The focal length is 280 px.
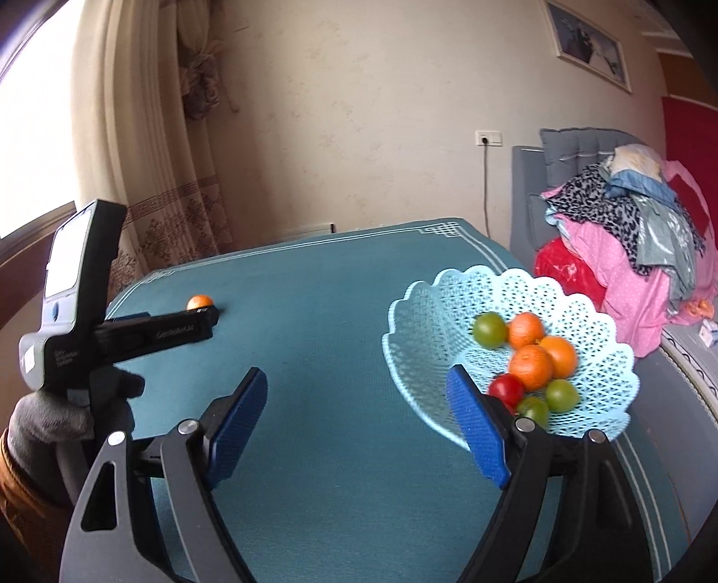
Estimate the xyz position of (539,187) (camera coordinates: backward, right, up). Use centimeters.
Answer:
(-127.4, 108.0, 64.3)

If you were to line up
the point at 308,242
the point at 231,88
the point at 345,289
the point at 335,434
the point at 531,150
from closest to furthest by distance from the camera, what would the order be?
the point at 335,434
the point at 345,289
the point at 308,242
the point at 231,88
the point at 531,150

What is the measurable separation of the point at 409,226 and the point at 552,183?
1.337 meters

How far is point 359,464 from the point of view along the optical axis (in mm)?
172

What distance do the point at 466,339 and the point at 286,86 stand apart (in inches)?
57.77

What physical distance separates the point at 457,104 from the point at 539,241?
899 mm

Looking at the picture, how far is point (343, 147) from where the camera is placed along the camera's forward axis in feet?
4.201

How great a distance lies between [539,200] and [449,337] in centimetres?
148.2

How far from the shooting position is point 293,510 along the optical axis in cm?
14.4

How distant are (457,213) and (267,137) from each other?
1.147 metres

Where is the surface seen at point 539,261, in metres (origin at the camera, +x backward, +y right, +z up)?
(-1.277, 1.013, 0.193)

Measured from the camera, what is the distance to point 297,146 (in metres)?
1.258

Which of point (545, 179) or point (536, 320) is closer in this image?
point (536, 320)

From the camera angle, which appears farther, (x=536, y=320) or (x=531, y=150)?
(x=531, y=150)

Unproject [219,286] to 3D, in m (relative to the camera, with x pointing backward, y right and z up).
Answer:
(-0.435, -0.236, 0.018)

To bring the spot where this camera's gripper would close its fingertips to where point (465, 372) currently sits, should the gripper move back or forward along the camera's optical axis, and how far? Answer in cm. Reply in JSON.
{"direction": "back", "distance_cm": 2.5}

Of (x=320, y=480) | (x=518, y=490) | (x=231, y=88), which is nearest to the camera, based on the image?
(x=518, y=490)

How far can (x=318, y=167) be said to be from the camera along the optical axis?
1325 millimetres

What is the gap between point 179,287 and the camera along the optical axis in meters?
0.450

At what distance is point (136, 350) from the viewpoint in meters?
0.118

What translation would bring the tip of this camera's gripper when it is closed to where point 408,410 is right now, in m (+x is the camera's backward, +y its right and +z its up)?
(-0.077, 0.041, -0.055)

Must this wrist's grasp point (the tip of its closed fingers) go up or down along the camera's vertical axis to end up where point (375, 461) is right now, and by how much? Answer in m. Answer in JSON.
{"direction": "down", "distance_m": 0.082}

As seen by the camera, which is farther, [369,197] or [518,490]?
[369,197]

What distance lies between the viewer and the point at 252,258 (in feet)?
1.717

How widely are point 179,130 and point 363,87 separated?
35.88 inches

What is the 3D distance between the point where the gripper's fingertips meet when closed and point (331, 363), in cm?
14.0

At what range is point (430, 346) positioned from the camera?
23.2 cm
